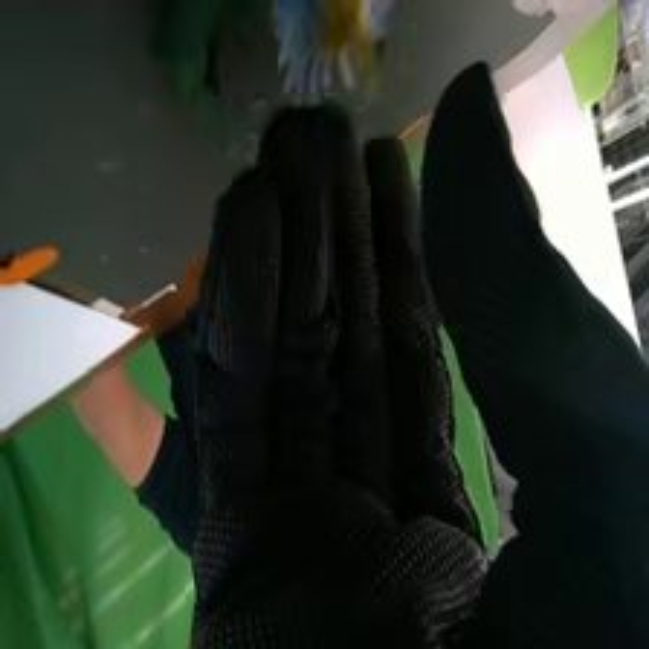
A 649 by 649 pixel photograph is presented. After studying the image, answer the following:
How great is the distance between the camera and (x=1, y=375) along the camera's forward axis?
18.7 centimetres

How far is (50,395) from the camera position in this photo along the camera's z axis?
0.284m

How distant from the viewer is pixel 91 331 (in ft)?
0.715

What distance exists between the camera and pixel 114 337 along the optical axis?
26.3 cm
